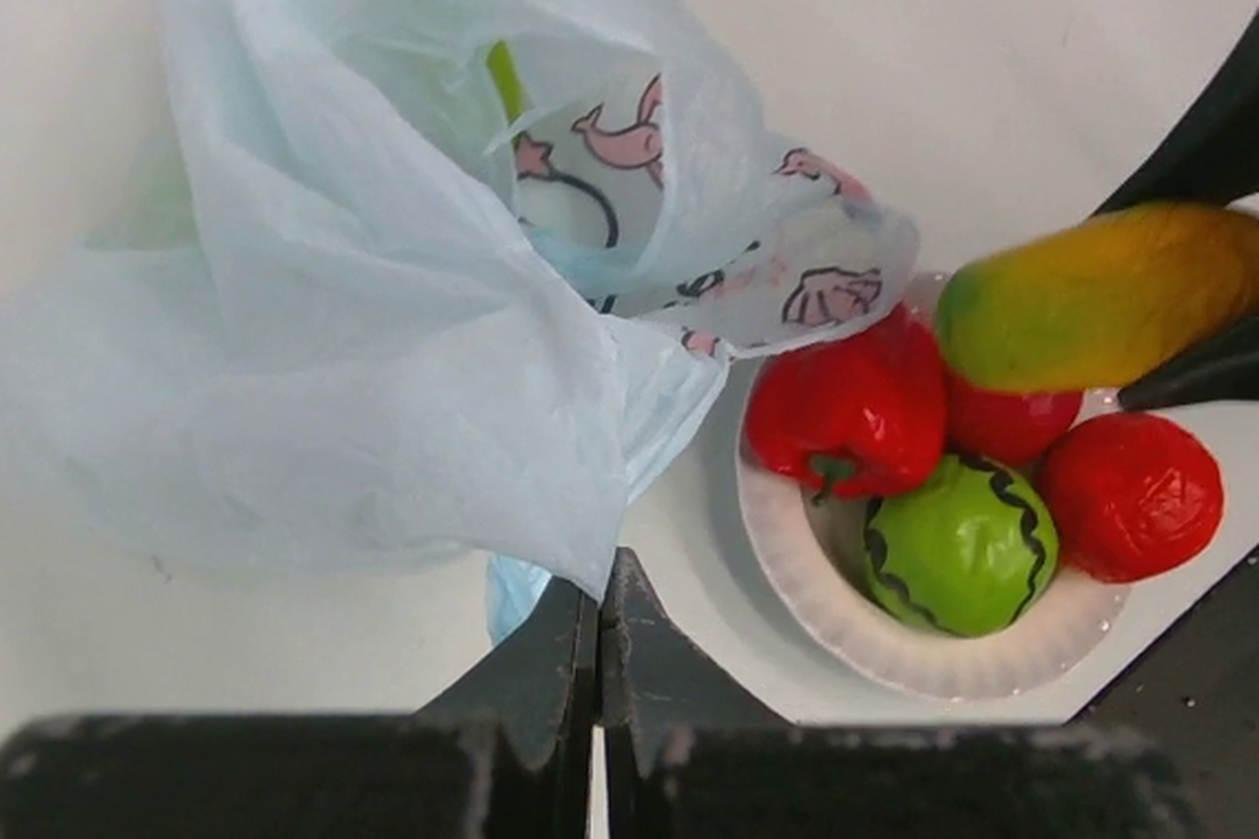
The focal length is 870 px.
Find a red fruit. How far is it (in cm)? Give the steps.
Position in the image: (1129, 485)
Edges: (1055, 520), (1215, 466)
Apparent size = sqrt((1215 - 1055)^2 + (520 - 466)^2) = 169 px
Physical size: about 6.9 cm
Distance from the camera = focal length * physical size / apparent size = 870 * 6.9 / 169 = 35.5 cm
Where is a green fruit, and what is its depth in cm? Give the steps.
Position in the image: (963, 547)
Edges: (878, 600), (1040, 502)
Apparent size = sqrt((1040 - 878)^2 + (600 - 502)^2) = 189 px
Physical size: about 7.9 cm
Distance from the camera = focal length * physical size / apparent size = 870 * 7.9 / 189 = 36.4 cm
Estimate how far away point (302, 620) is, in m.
0.382
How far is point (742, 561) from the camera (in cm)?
41.9
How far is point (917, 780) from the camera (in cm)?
3.3
